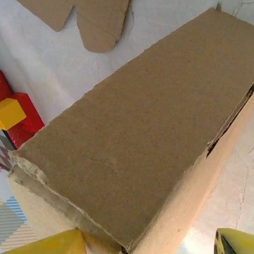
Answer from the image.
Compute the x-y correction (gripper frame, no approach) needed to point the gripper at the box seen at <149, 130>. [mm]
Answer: 0 millimetres to the left, 28 millimetres up
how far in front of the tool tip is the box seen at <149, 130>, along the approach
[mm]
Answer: about 30 millimetres
